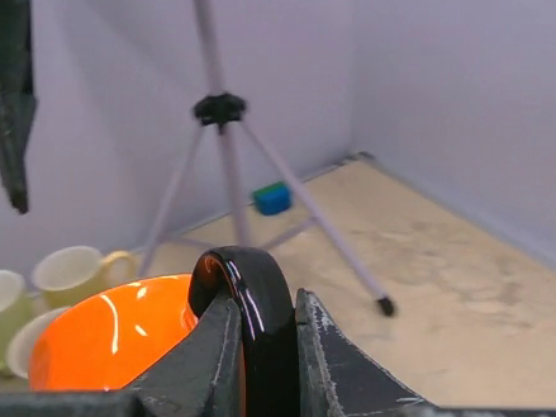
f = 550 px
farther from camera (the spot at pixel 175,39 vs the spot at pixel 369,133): spot at pixel 369,133
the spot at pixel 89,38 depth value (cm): 74
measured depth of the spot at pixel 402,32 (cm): 85
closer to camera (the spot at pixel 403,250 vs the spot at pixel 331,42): spot at pixel 403,250
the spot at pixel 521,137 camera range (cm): 73
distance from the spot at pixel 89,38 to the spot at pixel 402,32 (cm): 46
